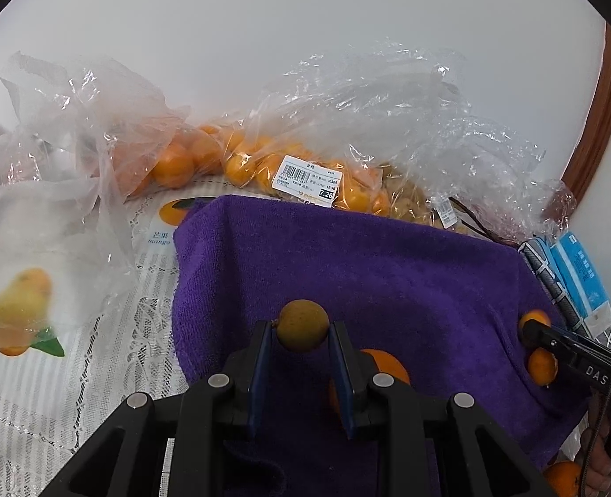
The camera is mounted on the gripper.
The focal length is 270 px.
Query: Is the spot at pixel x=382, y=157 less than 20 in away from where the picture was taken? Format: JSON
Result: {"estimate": true}
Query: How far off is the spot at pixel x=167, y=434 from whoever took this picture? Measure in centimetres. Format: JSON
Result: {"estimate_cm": 6.0}
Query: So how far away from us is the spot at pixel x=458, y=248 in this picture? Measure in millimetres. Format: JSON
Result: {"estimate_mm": 226}
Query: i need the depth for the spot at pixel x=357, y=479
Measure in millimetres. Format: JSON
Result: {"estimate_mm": 91}
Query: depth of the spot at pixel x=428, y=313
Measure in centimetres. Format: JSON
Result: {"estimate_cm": 18.5}
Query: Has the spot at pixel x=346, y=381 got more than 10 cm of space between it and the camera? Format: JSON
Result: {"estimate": false}
